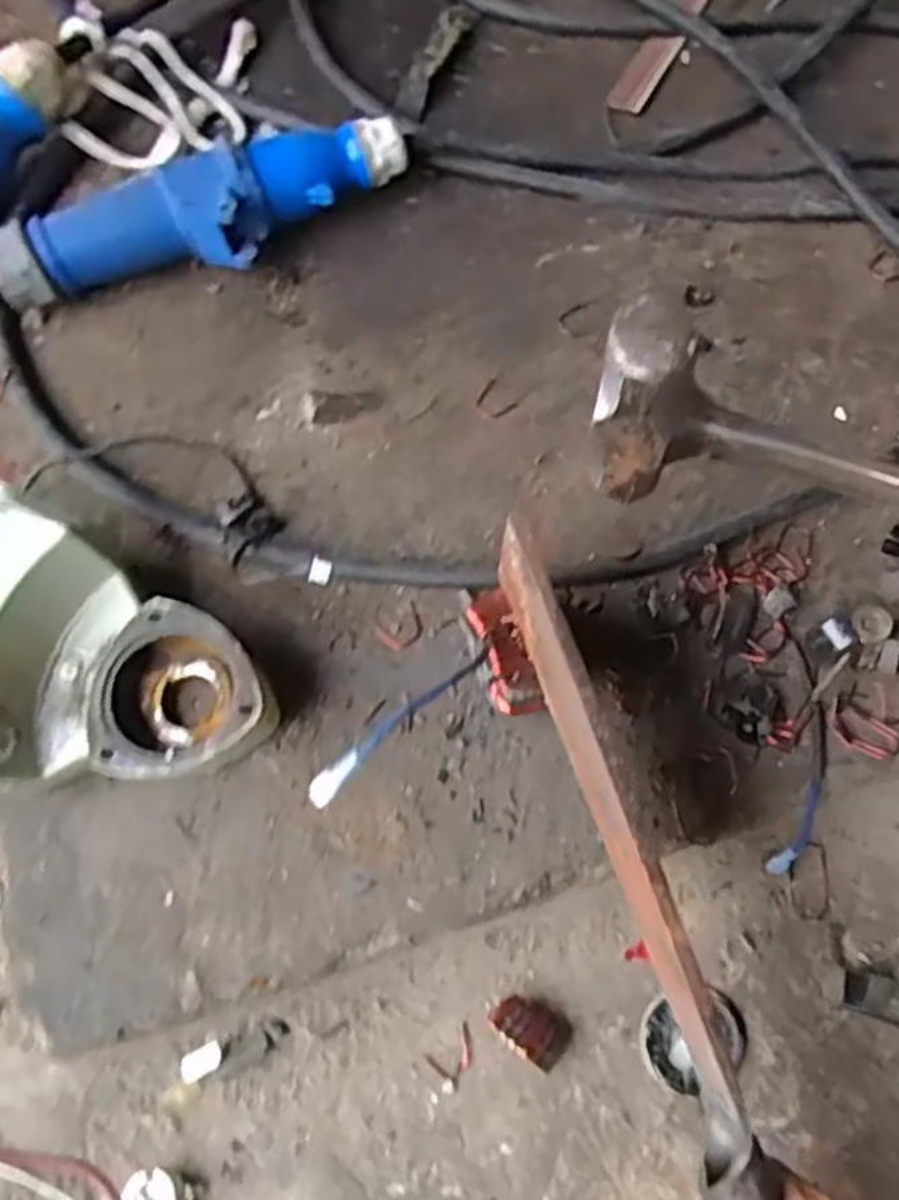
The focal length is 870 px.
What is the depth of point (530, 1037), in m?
0.422
